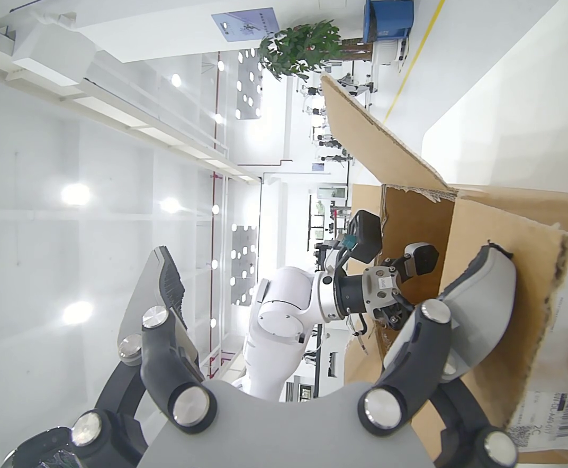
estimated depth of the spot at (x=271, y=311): 1.3 ft
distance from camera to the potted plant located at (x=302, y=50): 7.5 ft
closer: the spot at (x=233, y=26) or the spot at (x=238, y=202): the spot at (x=233, y=26)
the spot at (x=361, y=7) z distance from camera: 7.0 ft
